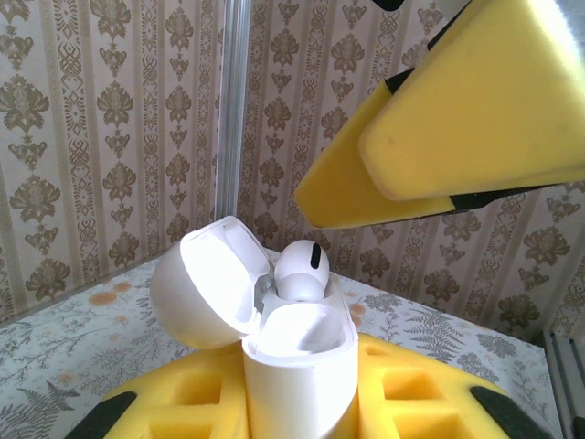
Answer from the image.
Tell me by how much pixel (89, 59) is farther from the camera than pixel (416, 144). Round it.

19 inches

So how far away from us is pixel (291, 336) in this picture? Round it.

3 inches

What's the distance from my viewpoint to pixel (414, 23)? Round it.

24 inches

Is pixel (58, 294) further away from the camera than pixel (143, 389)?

yes

